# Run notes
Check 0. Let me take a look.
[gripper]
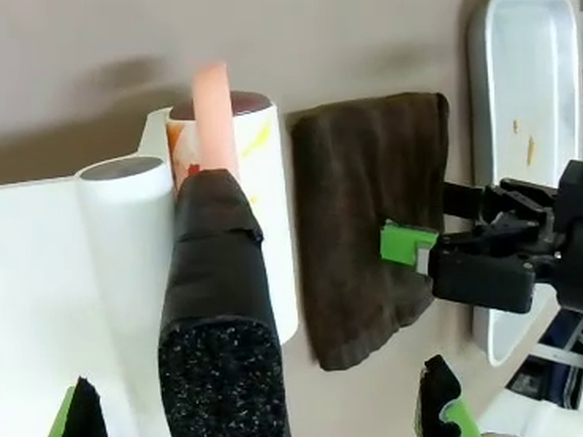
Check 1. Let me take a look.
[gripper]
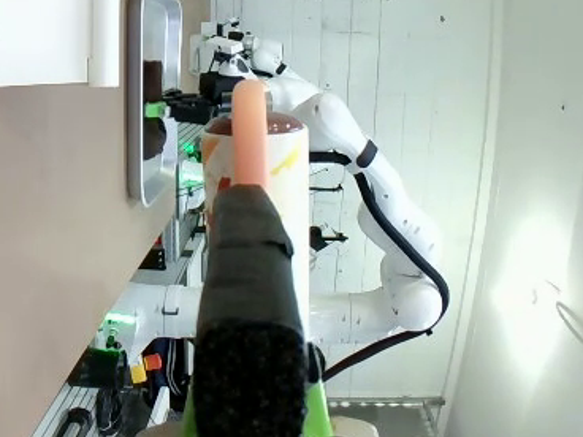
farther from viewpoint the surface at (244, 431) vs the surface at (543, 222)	The surface at (543, 222)
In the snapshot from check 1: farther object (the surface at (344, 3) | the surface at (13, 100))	The surface at (344, 3)
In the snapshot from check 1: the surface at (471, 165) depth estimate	155.9 in
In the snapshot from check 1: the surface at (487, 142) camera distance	153.3 in
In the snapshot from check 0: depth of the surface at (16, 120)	7.7 in
